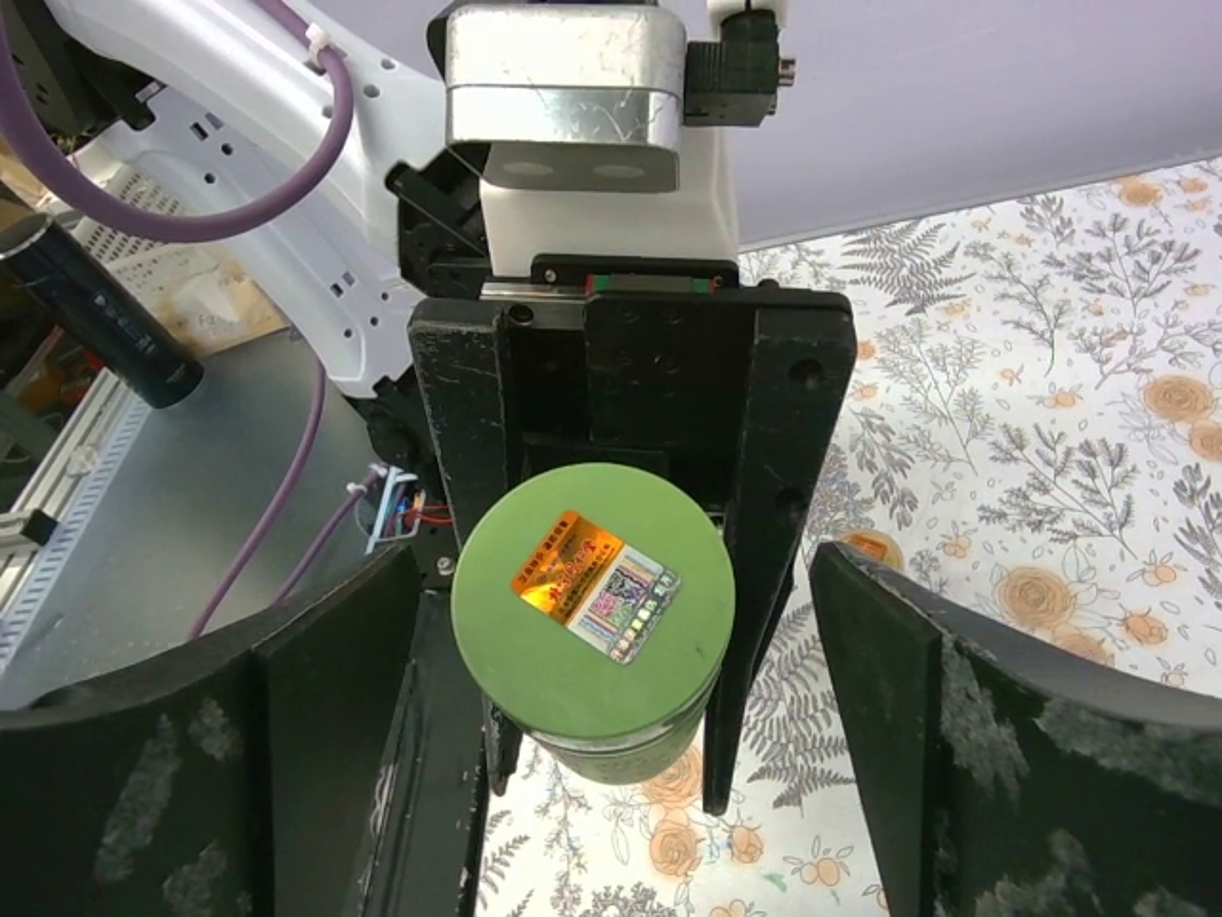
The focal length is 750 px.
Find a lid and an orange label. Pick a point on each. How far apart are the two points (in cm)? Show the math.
Lid: at (541, 673), depth ≈ 12.3 cm
Orange label: at (575, 553), depth ≈ 13.2 cm
Difference across the image ≈ 2.0 cm
Depth difference = 13.2 - 12.3 = 0.9 cm
Distance = √(difference across the image² + depth difference²) = √(2.0² + 0.9²) = 2.2 cm
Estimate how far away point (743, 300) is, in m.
0.167
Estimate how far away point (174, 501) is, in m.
0.713
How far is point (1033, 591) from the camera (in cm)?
44.2
